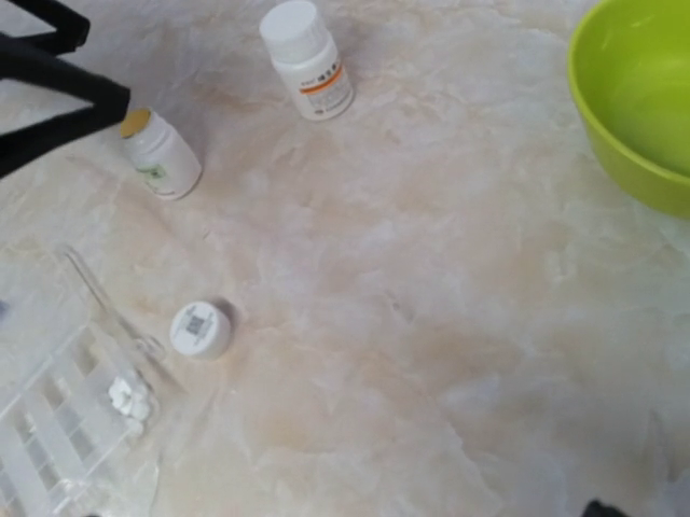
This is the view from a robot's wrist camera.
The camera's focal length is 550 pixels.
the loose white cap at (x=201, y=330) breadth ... 2.9cm
